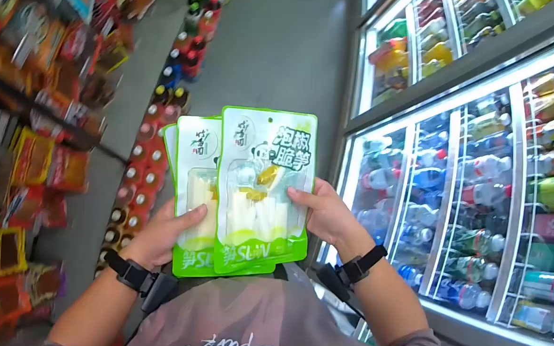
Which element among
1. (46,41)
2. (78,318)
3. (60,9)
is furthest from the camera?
(60,9)

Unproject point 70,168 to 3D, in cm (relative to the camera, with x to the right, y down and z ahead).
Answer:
(-89.5, -2.3, 103.4)

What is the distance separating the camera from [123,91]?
1.175m

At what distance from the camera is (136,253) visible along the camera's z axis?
0.358m

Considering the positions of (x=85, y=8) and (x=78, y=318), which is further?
(x=85, y=8)

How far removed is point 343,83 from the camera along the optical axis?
1718mm

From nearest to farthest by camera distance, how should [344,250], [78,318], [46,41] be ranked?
[78,318]
[344,250]
[46,41]

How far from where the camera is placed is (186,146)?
0.382 meters

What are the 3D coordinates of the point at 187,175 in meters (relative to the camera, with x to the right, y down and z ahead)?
(-0.124, 0.003, 0.388)

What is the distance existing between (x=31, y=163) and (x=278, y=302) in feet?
2.997

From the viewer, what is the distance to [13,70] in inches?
19.07

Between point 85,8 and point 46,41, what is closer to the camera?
point 46,41

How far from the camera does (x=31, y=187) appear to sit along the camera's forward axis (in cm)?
71.9

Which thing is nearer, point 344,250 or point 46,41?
point 344,250

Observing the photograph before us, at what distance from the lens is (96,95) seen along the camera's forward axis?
111.0 cm

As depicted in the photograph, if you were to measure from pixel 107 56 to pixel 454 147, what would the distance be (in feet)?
4.780

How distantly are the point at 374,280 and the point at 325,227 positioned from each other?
11.5cm

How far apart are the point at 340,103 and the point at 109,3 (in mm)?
1365

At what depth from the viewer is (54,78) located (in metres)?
0.698

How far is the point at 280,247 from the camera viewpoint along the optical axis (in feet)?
1.479

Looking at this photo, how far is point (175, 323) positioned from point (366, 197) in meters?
1.268

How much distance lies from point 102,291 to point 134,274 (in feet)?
0.176

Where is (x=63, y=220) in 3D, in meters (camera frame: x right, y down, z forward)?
(-0.961, 0.225, 1.048)
